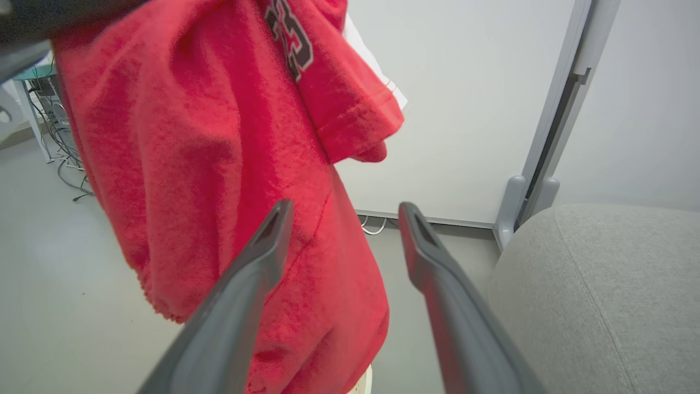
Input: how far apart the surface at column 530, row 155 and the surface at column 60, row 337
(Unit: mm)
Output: Somewhere around 1240 mm.
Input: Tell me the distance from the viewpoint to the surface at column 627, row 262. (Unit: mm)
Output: 289 mm from the camera.
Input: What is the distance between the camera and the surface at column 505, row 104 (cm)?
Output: Roughly 59.9 cm from the viewpoint.
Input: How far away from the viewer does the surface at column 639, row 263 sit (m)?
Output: Looks like 0.284 m.
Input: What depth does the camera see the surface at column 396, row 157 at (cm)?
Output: Its depth is about 73.1 cm.
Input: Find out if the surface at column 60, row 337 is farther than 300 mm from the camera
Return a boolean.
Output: True
